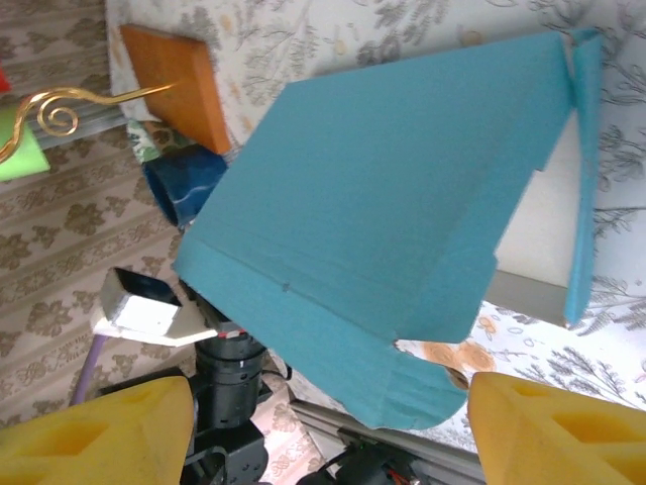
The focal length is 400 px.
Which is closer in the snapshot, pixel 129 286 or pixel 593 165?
pixel 593 165

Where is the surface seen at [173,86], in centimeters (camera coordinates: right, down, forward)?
(-18.3, -18.7, 47.0)

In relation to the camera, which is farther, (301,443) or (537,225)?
(301,443)

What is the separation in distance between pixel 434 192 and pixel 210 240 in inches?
5.63

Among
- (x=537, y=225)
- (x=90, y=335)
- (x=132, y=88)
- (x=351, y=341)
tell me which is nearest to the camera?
(x=351, y=341)

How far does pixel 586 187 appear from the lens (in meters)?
0.18

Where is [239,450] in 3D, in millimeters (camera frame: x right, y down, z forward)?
(-72, 173, 325)

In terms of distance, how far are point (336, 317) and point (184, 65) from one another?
1.269ft

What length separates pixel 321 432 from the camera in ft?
2.53

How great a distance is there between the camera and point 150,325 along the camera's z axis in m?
0.25

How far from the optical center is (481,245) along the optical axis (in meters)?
0.14

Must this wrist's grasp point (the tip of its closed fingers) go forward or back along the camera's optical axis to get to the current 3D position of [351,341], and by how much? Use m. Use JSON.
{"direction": "forward", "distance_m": 0.042}

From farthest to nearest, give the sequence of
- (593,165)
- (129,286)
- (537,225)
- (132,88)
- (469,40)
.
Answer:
1. (132,88)
2. (129,286)
3. (537,225)
4. (469,40)
5. (593,165)

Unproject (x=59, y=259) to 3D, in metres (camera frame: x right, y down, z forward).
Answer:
(-0.502, 0.032, 0.734)

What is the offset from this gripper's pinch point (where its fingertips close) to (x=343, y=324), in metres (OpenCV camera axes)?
(0.005, -0.006, 0.046)

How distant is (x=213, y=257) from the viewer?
0.739 feet

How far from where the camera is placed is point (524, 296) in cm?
24.1

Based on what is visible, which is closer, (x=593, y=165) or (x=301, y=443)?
(x=593, y=165)

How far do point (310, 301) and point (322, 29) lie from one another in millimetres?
207

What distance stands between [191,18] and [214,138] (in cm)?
12.3

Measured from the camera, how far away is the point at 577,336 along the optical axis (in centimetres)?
23.4

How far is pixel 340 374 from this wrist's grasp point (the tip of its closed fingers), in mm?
43

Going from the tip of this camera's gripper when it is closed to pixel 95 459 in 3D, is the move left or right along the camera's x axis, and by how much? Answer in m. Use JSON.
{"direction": "left", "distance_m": 0.036}

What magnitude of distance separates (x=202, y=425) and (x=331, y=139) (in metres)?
0.26

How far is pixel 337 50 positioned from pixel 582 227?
0.625ft

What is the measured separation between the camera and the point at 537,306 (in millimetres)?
234

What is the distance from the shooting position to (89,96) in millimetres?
440
